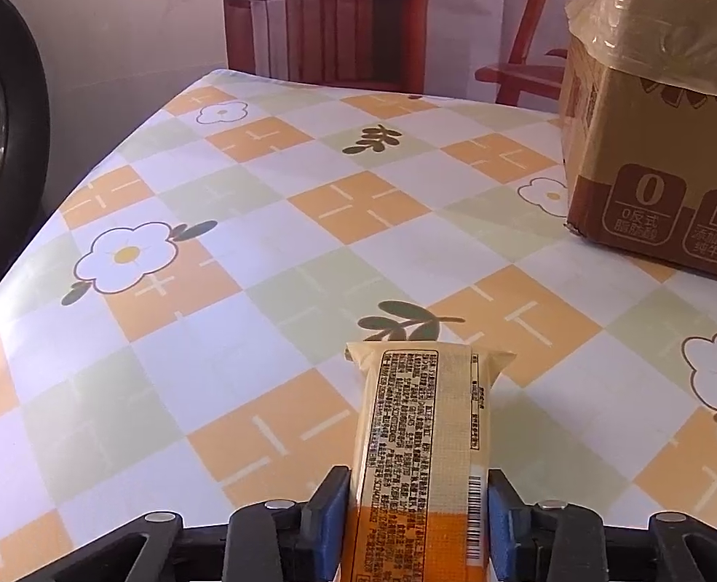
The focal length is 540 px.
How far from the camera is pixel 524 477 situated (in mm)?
167

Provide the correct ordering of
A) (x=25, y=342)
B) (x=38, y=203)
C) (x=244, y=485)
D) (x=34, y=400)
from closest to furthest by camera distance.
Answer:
(x=244, y=485), (x=34, y=400), (x=25, y=342), (x=38, y=203)

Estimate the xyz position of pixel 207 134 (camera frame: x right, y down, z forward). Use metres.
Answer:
(-0.106, -0.109, 0.359)

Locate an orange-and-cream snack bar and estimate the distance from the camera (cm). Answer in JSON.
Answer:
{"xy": [424, 414], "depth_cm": 14.3}

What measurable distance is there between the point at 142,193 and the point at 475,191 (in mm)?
193

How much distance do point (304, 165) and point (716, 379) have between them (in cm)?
24.8

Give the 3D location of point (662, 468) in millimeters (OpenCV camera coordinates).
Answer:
(109, 62, 166)

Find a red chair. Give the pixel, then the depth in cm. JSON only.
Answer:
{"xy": [531, 78], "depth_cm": 57.6}

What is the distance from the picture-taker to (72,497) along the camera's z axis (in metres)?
0.16

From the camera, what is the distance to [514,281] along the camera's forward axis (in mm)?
240

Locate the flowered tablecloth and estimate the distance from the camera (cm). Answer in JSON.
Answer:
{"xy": [279, 268], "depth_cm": 24.6}

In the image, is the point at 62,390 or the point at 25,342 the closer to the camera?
the point at 62,390

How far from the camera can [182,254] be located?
0.26 m

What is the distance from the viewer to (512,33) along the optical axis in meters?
0.54

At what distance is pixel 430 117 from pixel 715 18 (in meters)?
0.23

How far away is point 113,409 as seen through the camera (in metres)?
0.19

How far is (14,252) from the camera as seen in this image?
744 mm

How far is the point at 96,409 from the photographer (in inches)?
7.41

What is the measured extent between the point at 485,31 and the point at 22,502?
578 millimetres

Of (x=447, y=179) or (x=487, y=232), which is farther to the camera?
(x=447, y=179)
